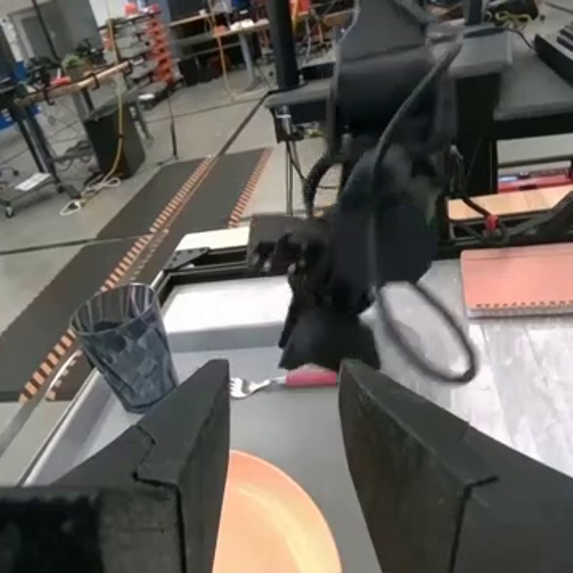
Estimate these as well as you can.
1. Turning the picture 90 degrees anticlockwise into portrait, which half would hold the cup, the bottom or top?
bottom
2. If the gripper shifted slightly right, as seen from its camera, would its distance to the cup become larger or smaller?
larger
